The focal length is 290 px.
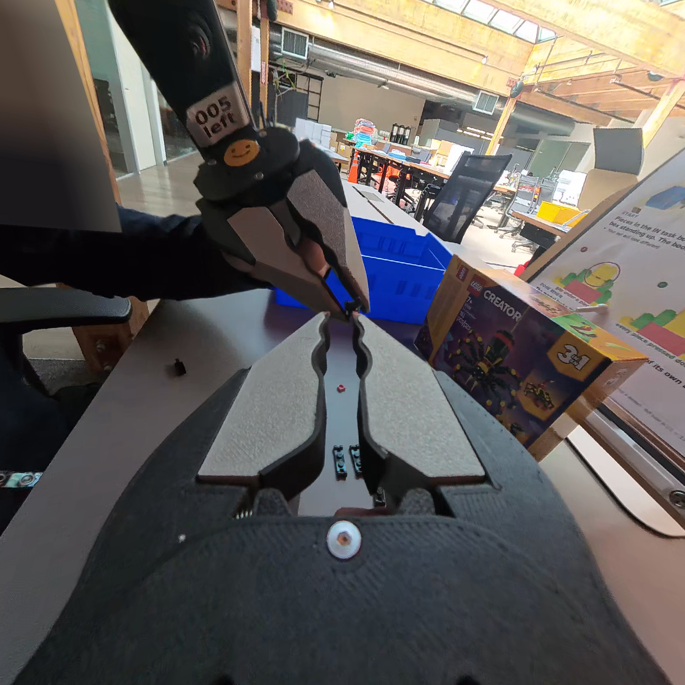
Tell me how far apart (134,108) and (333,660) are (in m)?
5.226

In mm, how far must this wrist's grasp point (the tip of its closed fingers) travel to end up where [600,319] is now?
303

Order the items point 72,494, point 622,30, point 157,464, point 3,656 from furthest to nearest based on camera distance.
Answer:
point 622,30
point 72,494
point 3,656
point 157,464

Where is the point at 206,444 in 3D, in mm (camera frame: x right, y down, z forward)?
(-33, 25, 71)

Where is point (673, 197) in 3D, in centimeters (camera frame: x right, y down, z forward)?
(33.3, -14.6, 29.0)

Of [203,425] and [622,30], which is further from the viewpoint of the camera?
[622,30]

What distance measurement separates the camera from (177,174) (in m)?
4.083

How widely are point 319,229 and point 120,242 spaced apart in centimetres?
28.4

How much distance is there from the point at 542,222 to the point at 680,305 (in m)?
2.045

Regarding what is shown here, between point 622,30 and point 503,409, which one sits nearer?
point 503,409

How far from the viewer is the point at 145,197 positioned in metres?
3.007

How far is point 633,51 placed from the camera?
13.628ft

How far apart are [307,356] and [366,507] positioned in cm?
17.8

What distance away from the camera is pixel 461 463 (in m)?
0.067

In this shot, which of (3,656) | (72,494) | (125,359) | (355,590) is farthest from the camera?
(125,359)

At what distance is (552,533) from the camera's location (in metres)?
0.054

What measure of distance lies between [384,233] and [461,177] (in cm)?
133.1

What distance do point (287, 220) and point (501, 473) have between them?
19.5 cm

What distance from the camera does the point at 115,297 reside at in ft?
1.547

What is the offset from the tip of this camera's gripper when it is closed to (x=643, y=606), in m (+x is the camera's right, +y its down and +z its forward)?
(0.219, 0.206, 0.056)

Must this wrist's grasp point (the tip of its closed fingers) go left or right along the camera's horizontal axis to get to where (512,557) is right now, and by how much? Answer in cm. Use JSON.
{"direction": "right", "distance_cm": 2.9}

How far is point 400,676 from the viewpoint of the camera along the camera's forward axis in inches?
1.45

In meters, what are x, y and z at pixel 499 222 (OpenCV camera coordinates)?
(2.709, -2.076, 4.954)

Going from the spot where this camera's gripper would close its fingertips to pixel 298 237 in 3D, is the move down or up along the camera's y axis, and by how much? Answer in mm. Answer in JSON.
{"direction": "up", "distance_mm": 63}

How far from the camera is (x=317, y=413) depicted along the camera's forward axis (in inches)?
3.13

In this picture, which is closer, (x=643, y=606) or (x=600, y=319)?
(x=643, y=606)

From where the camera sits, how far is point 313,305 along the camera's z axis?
0.519 ft
